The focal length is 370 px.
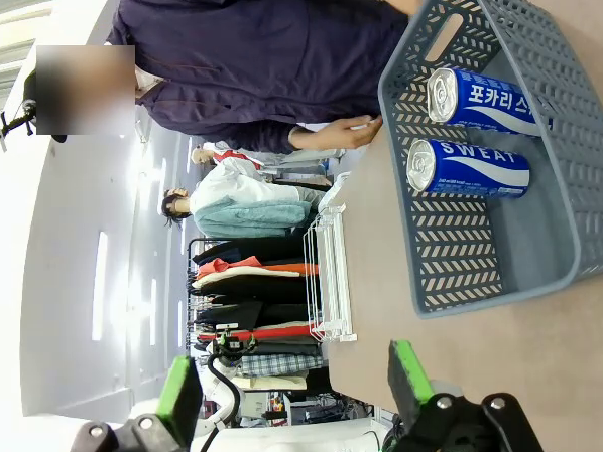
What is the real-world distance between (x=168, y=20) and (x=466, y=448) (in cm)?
76.0

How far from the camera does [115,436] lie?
0.076 metres

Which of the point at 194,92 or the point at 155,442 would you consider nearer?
the point at 155,442

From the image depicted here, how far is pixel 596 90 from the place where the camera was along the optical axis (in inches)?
10.09

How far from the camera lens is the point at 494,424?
0.269 ft

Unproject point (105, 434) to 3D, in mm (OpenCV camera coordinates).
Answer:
(-49, 52, 73)

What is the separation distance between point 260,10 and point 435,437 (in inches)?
28.36

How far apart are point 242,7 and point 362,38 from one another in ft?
0.784

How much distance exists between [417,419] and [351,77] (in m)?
0.705

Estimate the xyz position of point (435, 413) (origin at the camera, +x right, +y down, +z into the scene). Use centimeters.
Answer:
(3.9, 5.4, 9.3)

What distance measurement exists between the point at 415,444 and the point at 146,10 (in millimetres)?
779

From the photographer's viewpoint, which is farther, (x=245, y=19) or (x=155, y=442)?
(x=245, y=19)

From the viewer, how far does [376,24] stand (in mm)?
643

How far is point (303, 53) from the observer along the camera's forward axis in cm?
66.3

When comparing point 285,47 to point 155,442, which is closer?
point 155,442

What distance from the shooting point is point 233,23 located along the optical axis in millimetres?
623

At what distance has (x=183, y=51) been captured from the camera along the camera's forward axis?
2.126 feet

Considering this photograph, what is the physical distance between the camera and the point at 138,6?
1.936 feet

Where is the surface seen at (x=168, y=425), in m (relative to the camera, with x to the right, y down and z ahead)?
(-0.037, 0.055, 0.088)

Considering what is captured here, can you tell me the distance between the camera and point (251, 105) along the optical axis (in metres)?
0.743

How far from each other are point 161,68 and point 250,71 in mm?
189
